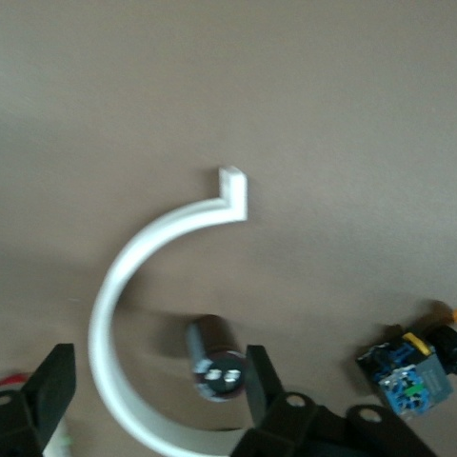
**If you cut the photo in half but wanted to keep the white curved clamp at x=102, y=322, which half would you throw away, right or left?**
right

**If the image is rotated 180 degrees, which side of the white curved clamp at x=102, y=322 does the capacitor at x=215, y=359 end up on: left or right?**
left

